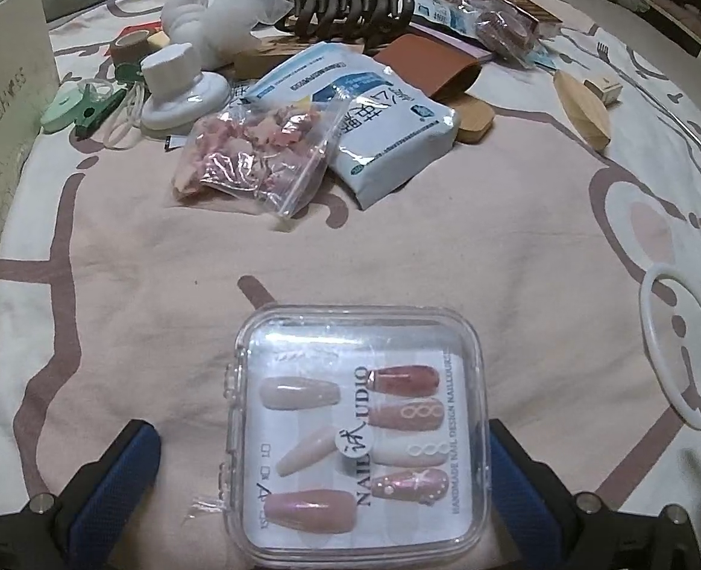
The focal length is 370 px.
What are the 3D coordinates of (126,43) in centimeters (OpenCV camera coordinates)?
(-16.4, -19.4, 20.3)

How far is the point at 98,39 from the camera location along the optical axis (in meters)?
0.259

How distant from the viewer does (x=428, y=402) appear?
4.00 inches

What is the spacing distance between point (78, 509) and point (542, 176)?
0.212 meters

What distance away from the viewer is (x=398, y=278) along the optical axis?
124 millimetres

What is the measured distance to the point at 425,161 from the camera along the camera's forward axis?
5.97 inches

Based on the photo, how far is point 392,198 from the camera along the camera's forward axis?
144mm

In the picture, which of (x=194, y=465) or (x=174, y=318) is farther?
(x=174, y=318)

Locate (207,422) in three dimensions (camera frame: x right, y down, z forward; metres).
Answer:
(-0.040, 0.038, 0.093)

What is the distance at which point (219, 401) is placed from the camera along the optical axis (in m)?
0.097

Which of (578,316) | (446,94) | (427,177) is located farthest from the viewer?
(446,94)

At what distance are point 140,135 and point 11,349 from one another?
0.124 meters

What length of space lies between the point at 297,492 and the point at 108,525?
0.165 feet

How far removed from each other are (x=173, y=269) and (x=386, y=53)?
15.6cm

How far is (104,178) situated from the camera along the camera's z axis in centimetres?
14.3

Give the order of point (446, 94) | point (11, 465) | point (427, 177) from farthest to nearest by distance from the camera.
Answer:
point (446, 94) > point (427, 177) > point (11, 465)

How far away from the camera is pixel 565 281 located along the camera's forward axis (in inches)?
5.03

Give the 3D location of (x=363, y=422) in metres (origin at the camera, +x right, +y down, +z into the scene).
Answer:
(0.004, 0.038, 0.098)

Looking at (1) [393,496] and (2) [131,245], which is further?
(2) [131,245]

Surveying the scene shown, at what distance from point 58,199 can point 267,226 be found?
11.4 centimetres

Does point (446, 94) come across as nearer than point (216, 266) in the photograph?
No

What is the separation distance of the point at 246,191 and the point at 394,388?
0.292 ft

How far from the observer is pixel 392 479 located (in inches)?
3.54
